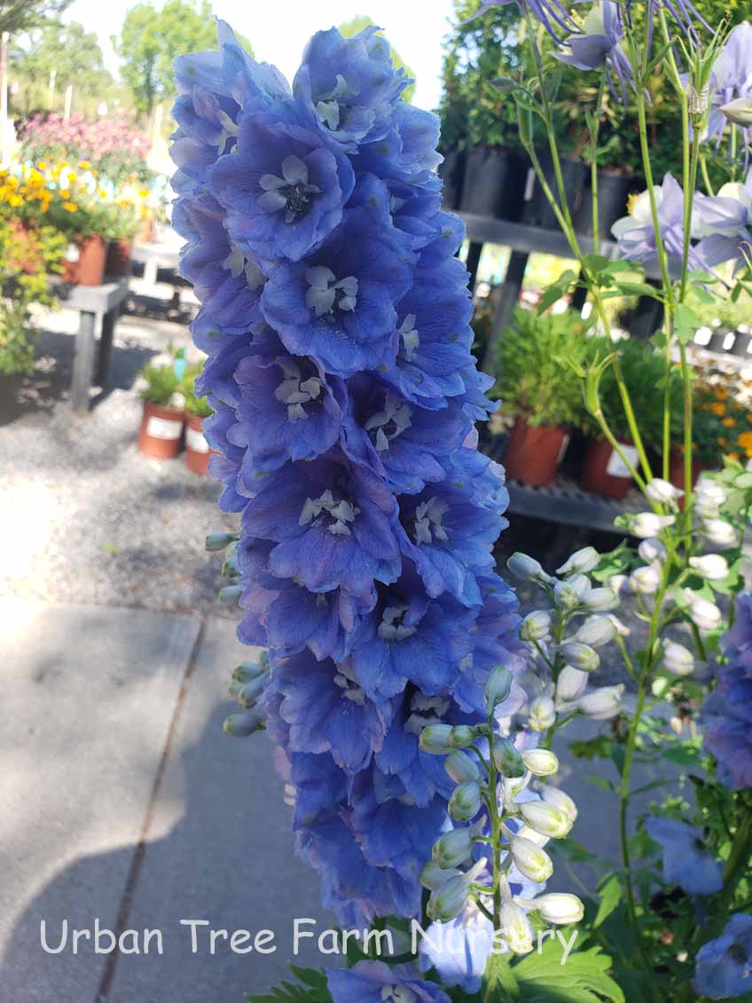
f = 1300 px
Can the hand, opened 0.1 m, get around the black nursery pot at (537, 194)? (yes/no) no
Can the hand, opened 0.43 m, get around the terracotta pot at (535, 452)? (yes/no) yes
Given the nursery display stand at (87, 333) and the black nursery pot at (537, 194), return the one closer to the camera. the black nursery pot
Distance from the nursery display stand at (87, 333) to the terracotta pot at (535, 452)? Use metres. 1.75 m
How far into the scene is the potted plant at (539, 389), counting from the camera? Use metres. 3.66 m
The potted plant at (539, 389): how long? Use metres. 0.49 m
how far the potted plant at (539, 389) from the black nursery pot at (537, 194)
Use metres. 0.54 m
